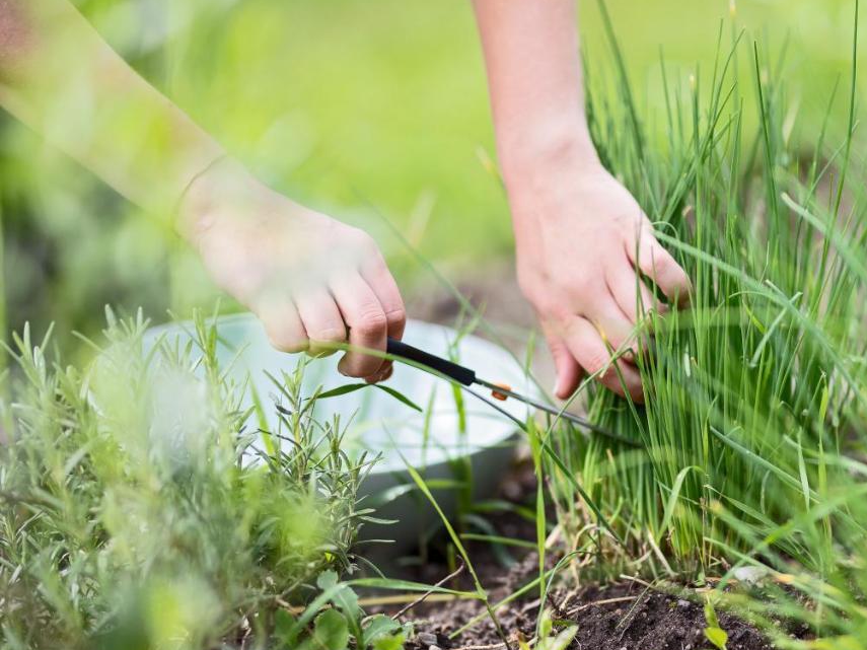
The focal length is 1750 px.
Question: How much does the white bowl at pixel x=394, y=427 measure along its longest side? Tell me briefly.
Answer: It comes to about 0.9 feet.

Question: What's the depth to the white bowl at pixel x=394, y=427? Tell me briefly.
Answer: Roughly 4.2 feet from the viewpoint.

